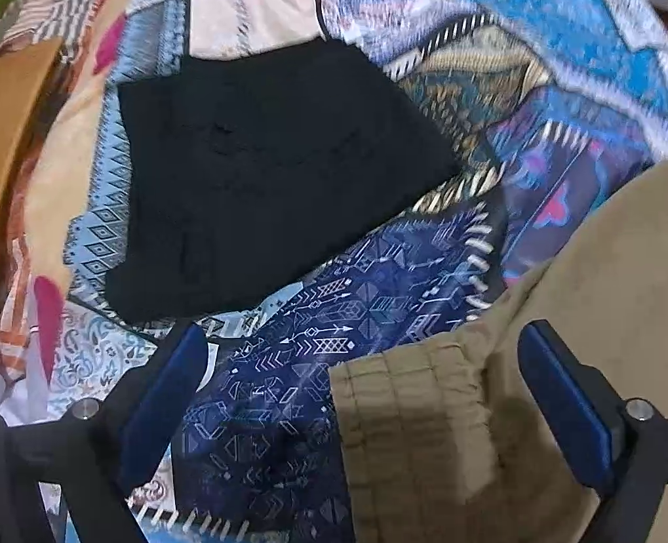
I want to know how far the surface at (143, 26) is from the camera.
34.9 centimeters
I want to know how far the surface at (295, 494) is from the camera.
18.6 centimeters
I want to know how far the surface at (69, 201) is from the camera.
27.8 centimeters
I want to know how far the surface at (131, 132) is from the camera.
31.8 centimeters
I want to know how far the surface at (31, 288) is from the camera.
26.6 centimeters
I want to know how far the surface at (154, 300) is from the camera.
24.9 centimeters
